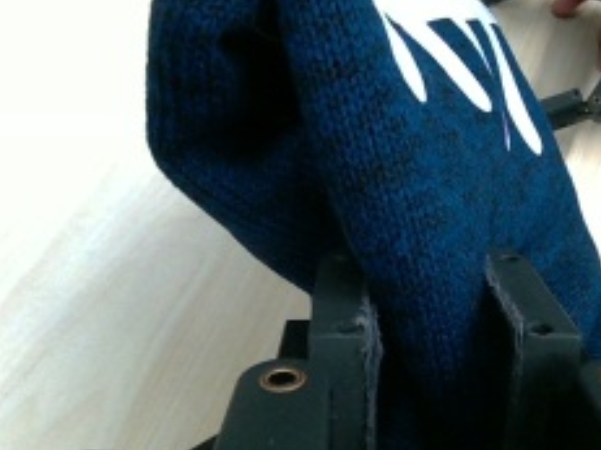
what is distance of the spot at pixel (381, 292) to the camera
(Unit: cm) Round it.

9

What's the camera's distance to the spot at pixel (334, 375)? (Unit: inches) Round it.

3

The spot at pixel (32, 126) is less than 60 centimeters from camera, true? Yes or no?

yes

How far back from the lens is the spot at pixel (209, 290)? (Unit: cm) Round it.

27

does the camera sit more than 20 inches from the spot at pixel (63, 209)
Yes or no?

no

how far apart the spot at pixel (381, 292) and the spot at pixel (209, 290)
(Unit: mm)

188

